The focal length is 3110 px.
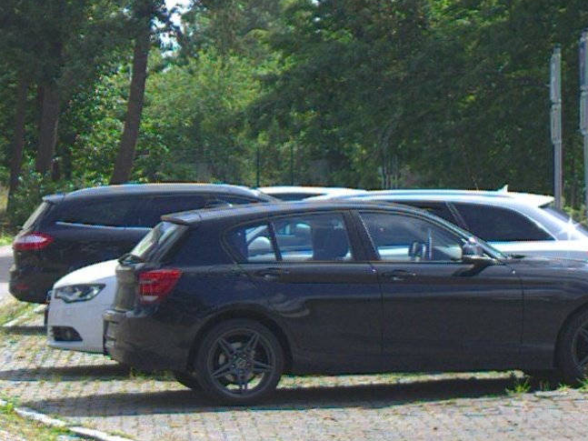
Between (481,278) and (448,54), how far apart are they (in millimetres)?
46607

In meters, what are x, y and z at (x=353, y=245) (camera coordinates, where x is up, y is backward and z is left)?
(-0.18, -23.15, -0.44)

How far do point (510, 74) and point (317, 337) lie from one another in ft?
147

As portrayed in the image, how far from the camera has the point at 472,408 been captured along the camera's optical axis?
2189 cm

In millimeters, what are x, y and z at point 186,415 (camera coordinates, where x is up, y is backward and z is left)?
(-1351, -21726, 747)

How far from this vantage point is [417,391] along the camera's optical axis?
76.9ft

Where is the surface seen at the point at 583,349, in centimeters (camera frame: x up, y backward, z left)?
(-94, -2296, -211)

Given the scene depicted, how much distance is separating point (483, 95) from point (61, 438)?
51342 mm

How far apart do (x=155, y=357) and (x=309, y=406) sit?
1.31 metres

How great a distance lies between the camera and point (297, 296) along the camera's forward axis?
22452 mm

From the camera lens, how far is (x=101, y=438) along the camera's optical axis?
2032cm

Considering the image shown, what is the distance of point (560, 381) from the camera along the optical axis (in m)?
23.6

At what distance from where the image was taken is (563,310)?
2275 centimetres

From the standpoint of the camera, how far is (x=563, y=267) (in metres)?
22.7

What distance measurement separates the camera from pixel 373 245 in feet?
75.2

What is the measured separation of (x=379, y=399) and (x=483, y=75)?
47783mm

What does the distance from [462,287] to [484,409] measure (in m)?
1.20

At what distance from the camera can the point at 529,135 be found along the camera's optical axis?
78441 mm
